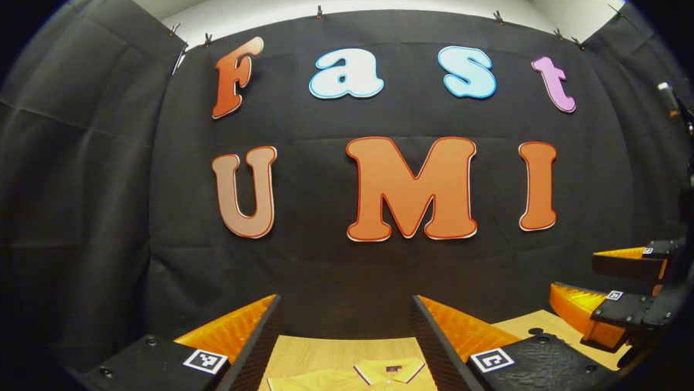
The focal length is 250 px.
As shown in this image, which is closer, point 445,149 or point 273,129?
point 445,149

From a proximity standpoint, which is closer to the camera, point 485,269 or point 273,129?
point 485,269

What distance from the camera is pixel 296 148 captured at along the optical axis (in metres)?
0.735

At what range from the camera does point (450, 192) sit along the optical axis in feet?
2.153

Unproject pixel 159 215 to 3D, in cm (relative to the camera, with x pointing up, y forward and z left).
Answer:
(-9.0, 74.2, 71.9)

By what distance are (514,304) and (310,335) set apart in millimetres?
715

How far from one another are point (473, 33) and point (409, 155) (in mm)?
711

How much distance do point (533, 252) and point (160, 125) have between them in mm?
1557

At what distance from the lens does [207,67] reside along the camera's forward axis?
2.833 ft

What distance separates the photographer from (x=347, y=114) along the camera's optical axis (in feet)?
2.391

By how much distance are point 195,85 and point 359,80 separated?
0.722 m

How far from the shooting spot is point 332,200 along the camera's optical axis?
70.5 centimetres

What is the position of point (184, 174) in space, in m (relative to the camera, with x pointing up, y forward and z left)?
(0.089, 0.776, 0.607)

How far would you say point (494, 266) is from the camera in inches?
25.23

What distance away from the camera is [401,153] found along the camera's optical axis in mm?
688

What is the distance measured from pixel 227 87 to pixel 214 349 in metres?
1.043

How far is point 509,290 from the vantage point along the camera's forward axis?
63.2 cm

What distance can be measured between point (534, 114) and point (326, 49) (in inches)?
32.41

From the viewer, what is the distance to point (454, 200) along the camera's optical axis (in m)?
0.654

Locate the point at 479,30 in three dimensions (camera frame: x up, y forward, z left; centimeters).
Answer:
(78.7, 69.6, -56.1)

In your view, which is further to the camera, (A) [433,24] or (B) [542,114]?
(A) [433,24]
